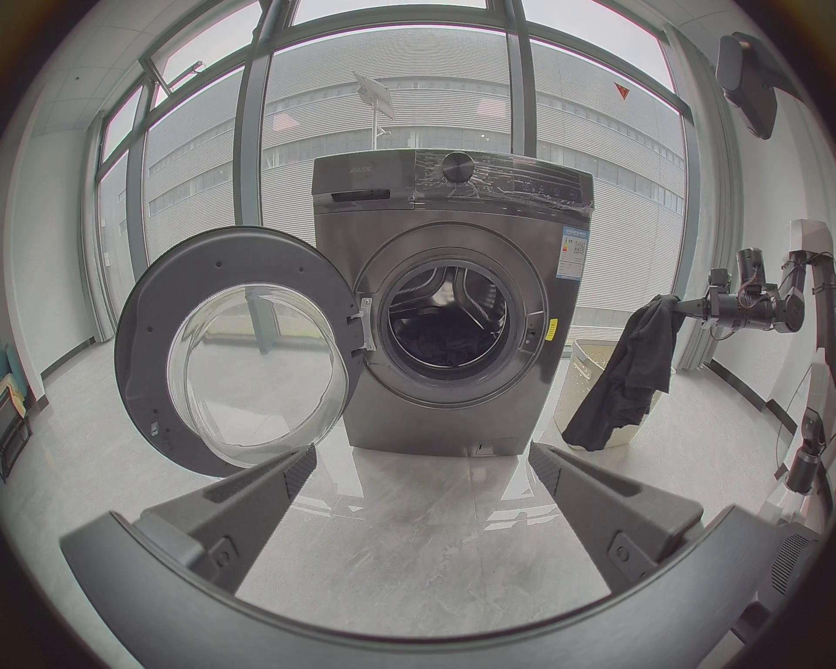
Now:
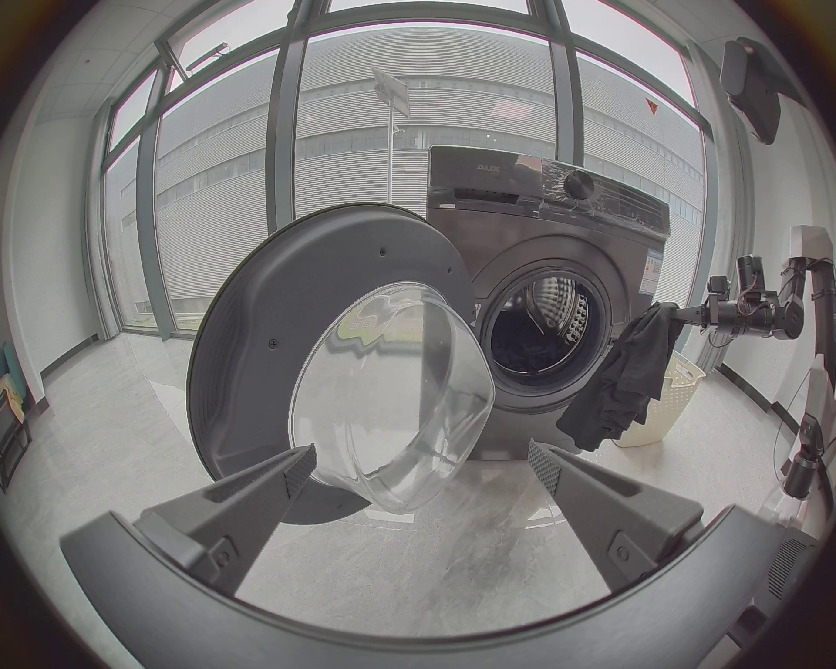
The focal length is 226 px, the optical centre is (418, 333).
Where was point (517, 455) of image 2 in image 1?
[447, 451]
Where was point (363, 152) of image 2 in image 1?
hidden
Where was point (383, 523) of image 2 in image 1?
[307, 504]
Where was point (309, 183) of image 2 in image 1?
[275, 190]
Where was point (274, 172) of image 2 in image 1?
[240, 183]
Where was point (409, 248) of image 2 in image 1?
[246, 257]
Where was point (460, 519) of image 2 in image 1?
[377, 509]
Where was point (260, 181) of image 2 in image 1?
[230, 191]
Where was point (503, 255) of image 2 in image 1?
[385, 249]
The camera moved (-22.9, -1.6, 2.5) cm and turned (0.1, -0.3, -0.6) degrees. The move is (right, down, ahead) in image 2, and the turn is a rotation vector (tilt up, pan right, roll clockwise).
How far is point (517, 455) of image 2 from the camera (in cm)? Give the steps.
In image 1: (447, 451)
Lens distortion: too large to triangulate
Estimated depth: about 64.4 cm
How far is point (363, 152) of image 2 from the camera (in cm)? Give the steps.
In image 1: hidden, so can't triangulate
Estimated depth: about 97.6 cm
